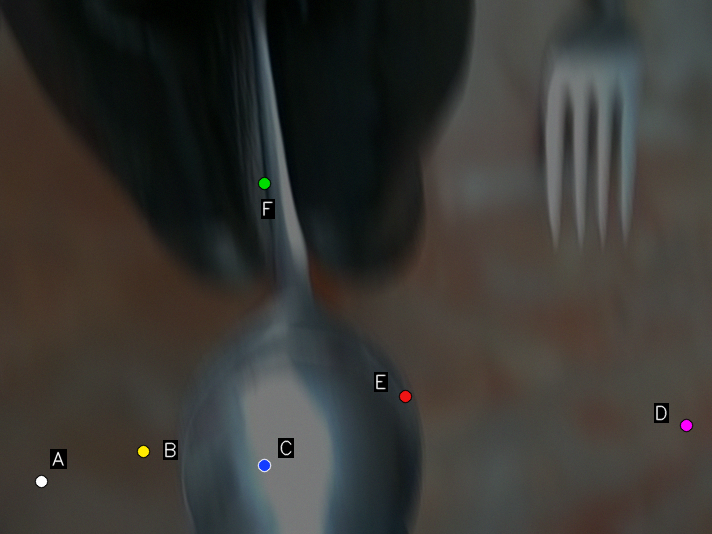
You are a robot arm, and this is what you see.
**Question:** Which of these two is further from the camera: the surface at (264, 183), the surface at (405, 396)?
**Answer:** The surface at (405, 396), I'd say.

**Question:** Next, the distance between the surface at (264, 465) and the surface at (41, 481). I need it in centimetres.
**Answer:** 21.1 cm

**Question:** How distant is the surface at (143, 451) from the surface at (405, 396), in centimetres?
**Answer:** I'd say 18.2 cm.

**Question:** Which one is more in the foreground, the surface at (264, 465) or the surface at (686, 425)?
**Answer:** The surface at (264, 465) is closest.

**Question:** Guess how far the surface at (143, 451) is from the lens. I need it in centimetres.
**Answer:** Looks like 27.6 cm.

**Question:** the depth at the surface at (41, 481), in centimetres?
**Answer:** I'd say 29.2 cm.

